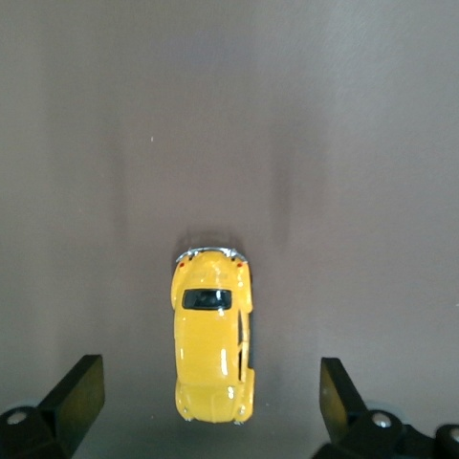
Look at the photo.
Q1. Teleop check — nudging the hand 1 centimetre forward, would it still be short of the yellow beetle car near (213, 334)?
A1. yes

